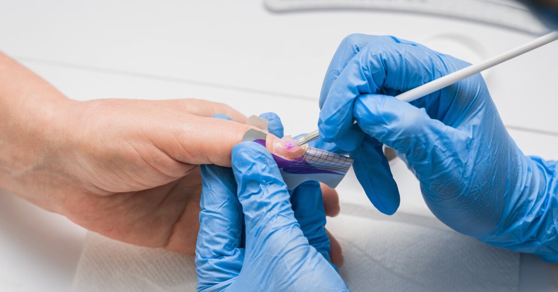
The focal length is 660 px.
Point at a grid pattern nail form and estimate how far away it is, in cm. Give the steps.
Location: (327, 160)
Opposite edges: (303, 155), (349, 166)
Size in the image = √((349 − 303)² + (166 − 155)²) = 47 px
Physical size ≈ 2.1 cm
Depth = focal length × physical size ÷ size in the image = 660 × 2.1 ÷ 47 = 29.5 cm
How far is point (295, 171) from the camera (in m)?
0.289
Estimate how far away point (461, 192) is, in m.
0.278
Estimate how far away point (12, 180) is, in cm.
32.3
